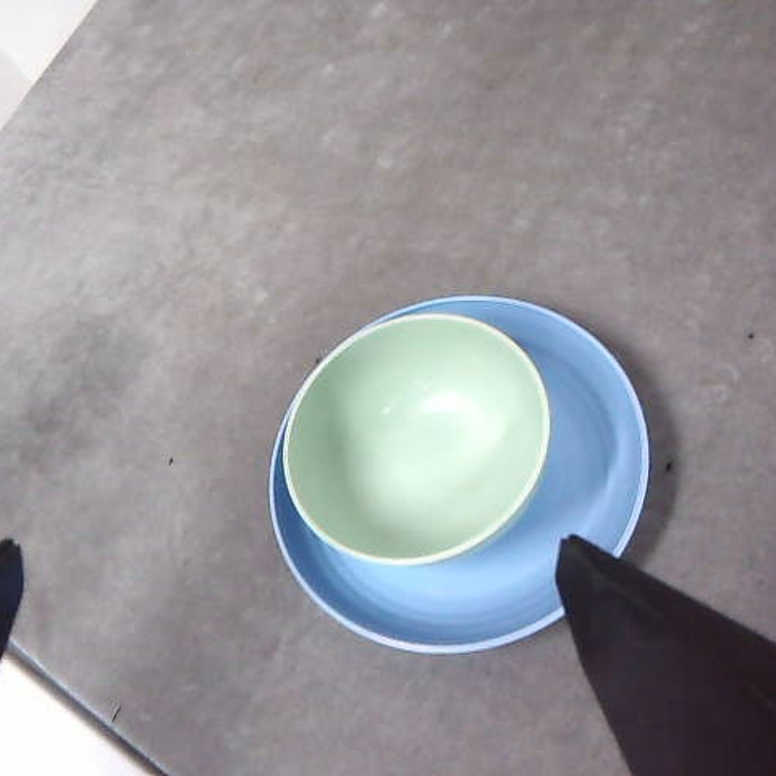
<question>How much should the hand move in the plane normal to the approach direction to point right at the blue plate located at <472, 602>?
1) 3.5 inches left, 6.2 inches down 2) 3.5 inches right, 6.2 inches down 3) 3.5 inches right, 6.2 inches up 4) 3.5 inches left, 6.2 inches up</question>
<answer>2</answer>
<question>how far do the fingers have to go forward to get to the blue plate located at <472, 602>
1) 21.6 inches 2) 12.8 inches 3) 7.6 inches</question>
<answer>3</answer>
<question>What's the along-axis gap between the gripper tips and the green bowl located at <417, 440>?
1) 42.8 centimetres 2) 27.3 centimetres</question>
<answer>2</answer>
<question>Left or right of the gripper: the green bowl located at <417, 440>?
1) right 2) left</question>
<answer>1</answer>
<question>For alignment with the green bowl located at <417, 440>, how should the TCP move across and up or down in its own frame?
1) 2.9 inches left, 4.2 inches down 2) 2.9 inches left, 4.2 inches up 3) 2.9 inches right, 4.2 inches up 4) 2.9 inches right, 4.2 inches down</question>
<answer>4</answer>
